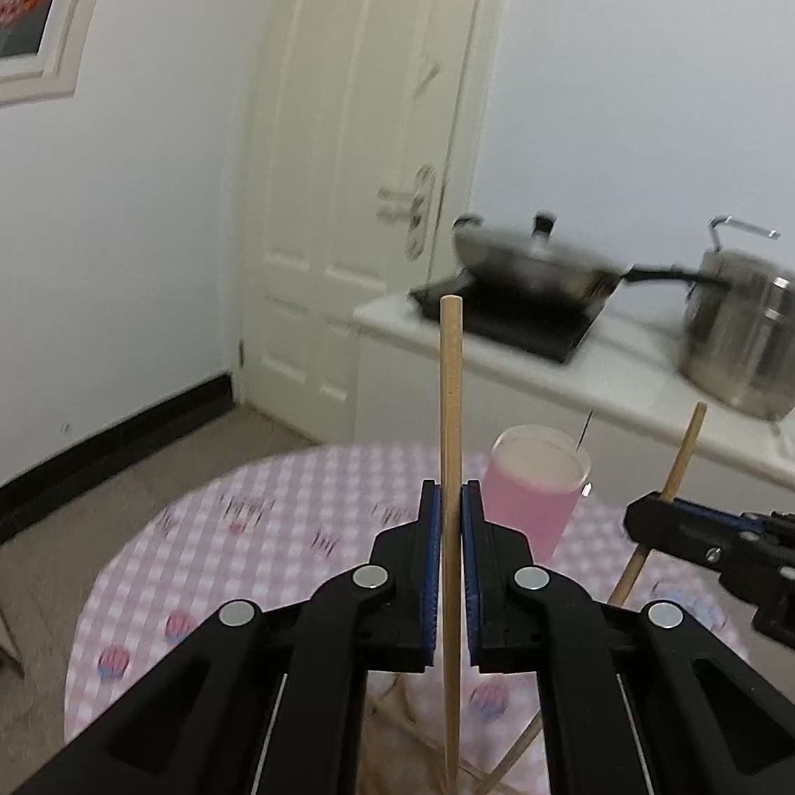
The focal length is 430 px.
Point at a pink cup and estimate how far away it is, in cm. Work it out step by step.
Position in the image: (523, 490)
Opposite edges: (487, 470), (574, 509)
Size in pixels = sqrt((574 - 487)^2 + (509 - 470)^2) = 95 px
Real size: about 7.3 cm
Depth = focal length * real size / size in pixels = 430 * 7.3 / 95 = 33.0 cm
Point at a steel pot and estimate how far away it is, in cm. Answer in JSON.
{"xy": [756, 341], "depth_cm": 53.1}
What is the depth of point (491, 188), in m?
0.963
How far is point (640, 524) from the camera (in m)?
0.141
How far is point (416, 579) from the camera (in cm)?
7.9
